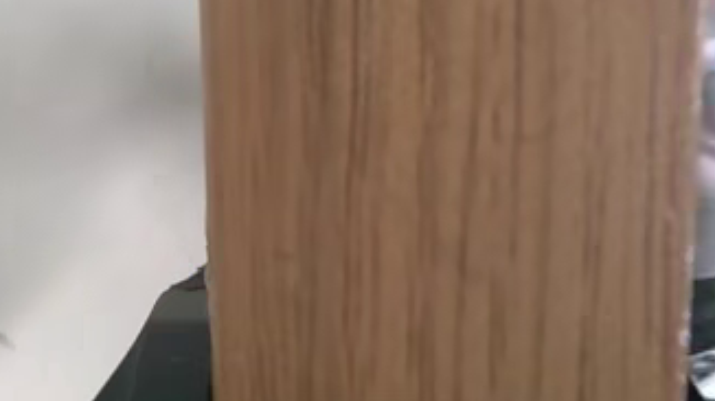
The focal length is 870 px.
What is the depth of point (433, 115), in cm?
5.8
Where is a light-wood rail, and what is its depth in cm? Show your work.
Pixel: (446, 233)
Opposite edges: (209, 210), (691, 210)
Size in the image = 691 − 209 = 482 px
Physical size ≈ 3.4 cm
Distance = focal length × physical size ÷ size in the image = 870 × 3.4 ÷ 482 = 6.1 cm
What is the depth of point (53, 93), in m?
0.280
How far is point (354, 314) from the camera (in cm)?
5.8
